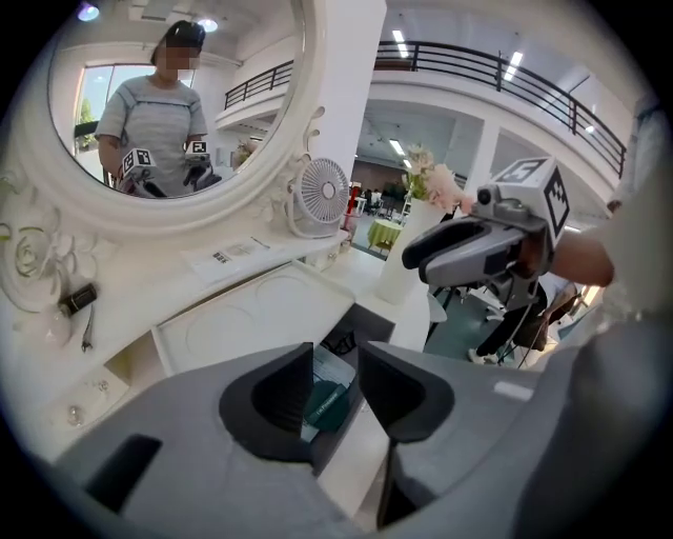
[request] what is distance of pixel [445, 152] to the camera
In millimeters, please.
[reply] Approx. 2835 mm.
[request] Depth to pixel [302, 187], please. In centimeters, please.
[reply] Approx. 30.4 cm.
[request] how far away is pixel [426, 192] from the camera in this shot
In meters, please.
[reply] Approx. 0.260 m.
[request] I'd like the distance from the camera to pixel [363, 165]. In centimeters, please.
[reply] Approx. 416.6 cm.
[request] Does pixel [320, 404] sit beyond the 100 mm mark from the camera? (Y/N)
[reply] Y.
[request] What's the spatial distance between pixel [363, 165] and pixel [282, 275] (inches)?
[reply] Approx. 195.2 in.
